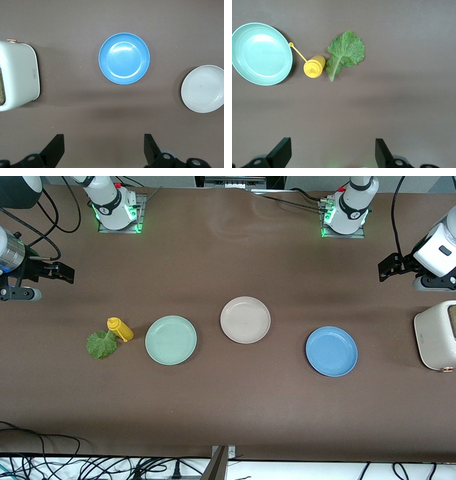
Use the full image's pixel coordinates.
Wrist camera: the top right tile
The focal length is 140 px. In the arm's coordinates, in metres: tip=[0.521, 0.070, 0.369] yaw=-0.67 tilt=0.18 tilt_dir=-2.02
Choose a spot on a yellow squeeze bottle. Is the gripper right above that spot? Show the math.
Yellow squeeze bottle: pixel (314, 66)
Spot straight below the gripper: (335, 77)
Gap right in the picture ≈ -0.051 m
Gap up in the picture ≈ 0.058 m
Picture right, in the arm's axes = (cos(yaw), sin(yaw)) = (cos(-0.67), sin(-0.67)) = (0.784, -0.621)
Picture up, in the arm's axes = (-sin(yaw), cos(yaw)) = (0.621, 0.784)
Move = gap right * picture right + gap up * picture up = -0.051 * (0.784, -0.621) + 0.058 * (0.621, 0.784) = (-0.004, 0.077) m
Goal = tip + move = (0.521, 0.070) + (-0.004, 0.077) = (0.517, 0.147) m
Distance to move = sqrt((-0.004)^2 + 0.077^2) = 0.077 m
Lined up (within 0.02 m)? 0.077 >= 0.02, so no
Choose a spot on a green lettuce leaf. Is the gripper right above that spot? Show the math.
Green lettuce leaf: pixel (345, 52)
Spot straight below the gripper: (335, 77)
Gap right in the picture ≈ 0.033 m
Gap up in the picture ≈ 0.089 m
Picture right, in the arm's axes = (cos(yaw), sin(yaw)) = (cos(-0.67), sin(-0.67)) = (0.784, -0.621)
Picture up, in the arm's axes = (-sin(yaw), cos(yaw)) = (0.621, 0.784)
Move = gap right * picture right + gap up * picture up = 0.033 * (0.784, -0.621) + 0.089 * (0.621, 0.784) = (0.081, 0.049) m
Goal = tip + move = (0.521, 0.070) + (0.081, 0.049) = (0.602, 0.119) m
Distance to move = sqrt(0.081^2 + 0.049^2) = 0.095 m
Lined up (within 0.02 m)? 0.095 >= 0.02, so no
